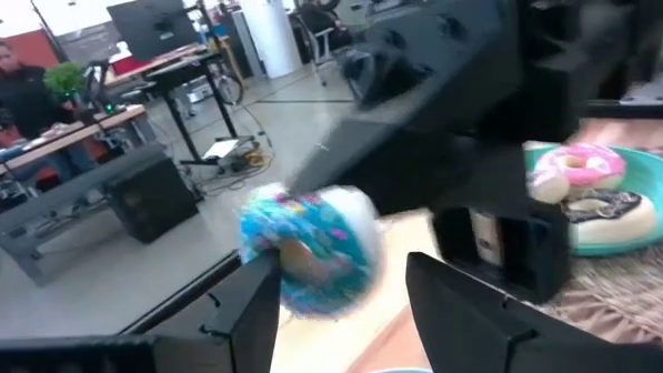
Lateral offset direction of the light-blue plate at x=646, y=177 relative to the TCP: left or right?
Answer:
right
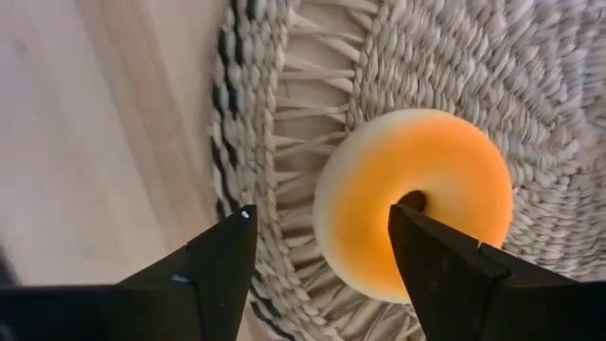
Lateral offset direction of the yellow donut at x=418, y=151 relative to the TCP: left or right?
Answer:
right
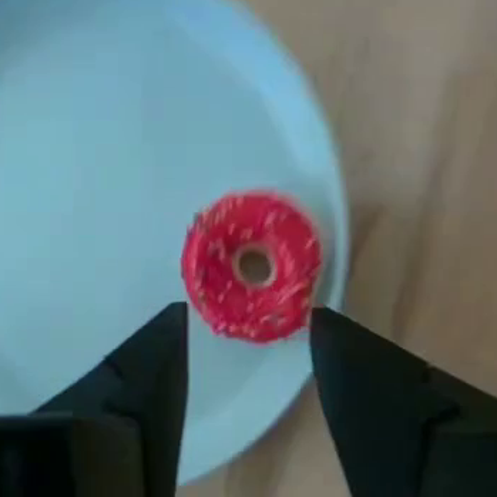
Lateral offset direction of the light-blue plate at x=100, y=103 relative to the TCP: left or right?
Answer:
left
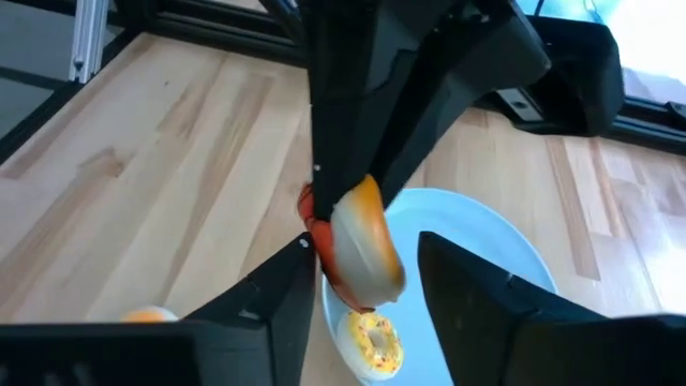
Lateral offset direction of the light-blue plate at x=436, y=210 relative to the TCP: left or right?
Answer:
right
